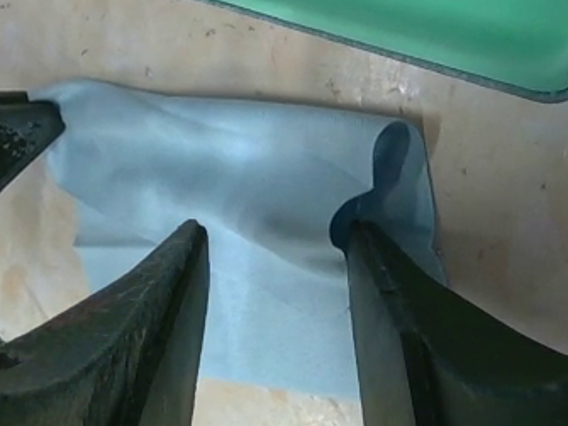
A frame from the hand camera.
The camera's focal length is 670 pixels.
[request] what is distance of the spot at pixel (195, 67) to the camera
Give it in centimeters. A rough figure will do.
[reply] 18 cm
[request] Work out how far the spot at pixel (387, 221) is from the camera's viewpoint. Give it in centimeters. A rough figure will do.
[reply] 15 cm
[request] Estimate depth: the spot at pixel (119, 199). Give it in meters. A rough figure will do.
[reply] 0.21 m
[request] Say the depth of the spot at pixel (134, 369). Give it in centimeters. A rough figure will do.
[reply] 8 cm
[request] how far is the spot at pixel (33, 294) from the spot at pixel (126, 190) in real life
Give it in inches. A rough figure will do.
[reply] 3 in
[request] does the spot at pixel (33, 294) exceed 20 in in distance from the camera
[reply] No
